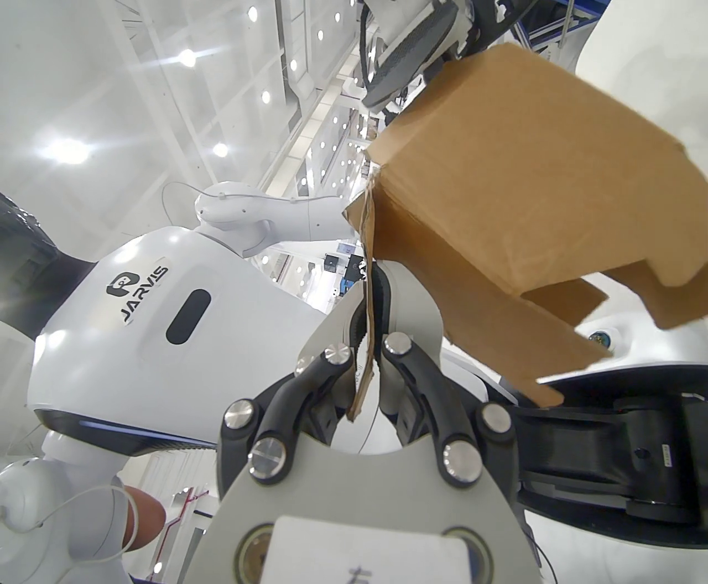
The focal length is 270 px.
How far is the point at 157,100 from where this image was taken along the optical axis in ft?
11.225

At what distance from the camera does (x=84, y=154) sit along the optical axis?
2.916 m

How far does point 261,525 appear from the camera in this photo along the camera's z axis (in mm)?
50

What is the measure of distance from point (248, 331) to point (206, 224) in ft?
0.729

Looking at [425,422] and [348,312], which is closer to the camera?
[425,422]

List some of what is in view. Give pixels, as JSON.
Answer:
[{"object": "carton", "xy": [525, 183]}]

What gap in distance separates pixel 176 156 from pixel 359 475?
528.0 cm

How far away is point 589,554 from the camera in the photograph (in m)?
0.435

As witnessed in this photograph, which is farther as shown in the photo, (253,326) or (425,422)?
(253,326)

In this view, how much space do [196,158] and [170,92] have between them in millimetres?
980

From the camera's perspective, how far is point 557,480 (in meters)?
0.570

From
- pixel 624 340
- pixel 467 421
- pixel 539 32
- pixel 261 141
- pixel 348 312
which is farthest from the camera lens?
pixel 261 141

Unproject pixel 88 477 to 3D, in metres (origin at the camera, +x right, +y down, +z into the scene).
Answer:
(-0.314, 0.218, 0.264)

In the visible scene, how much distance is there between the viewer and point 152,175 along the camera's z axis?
12.302 feet

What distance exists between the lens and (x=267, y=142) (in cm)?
550.5

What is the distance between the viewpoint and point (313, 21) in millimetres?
5092

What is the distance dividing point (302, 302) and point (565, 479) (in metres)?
0.674

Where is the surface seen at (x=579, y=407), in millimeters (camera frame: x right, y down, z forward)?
(509, 294, 623)
